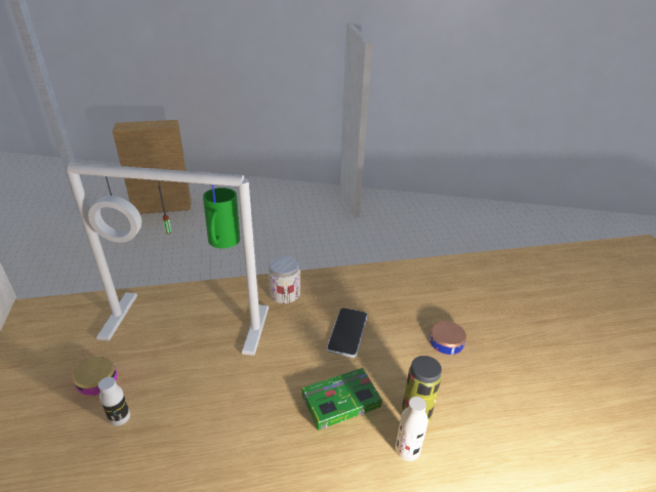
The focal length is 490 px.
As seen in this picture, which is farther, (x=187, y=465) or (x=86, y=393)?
(x=86, y=393)

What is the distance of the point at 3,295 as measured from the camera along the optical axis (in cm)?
121.8

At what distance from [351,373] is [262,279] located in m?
0.416

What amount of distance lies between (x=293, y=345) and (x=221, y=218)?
0.361 meters

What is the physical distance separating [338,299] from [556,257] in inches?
27.27

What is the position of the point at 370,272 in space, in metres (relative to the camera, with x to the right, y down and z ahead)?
(0.122, 0.075, 1.403)

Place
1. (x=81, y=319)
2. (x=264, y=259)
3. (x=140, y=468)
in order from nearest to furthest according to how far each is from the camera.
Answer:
(x=140, y=468) < (x=81, y=319) < (x=264, y=259)

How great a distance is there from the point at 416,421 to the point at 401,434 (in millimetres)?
55

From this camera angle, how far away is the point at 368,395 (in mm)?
1032

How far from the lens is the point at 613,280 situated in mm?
1402

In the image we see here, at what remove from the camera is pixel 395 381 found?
3.594ft

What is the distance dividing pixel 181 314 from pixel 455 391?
27.21 inches

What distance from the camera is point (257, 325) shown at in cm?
118.7

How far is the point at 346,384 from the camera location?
105.2 centimetres

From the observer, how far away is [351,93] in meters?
2.803

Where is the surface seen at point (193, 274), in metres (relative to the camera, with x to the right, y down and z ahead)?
(-0.705, 0.147, 2.560)

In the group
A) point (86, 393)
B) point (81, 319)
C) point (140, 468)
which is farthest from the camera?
point (81, 319)

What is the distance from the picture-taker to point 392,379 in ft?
3.608

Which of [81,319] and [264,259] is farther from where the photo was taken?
[264,259]

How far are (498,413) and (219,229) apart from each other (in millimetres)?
707

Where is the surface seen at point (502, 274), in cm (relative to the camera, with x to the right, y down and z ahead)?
(50.4, 8.1, 141.1)

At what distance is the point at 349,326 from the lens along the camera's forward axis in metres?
1.217

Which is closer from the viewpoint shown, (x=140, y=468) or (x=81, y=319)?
(x=140, y=468)
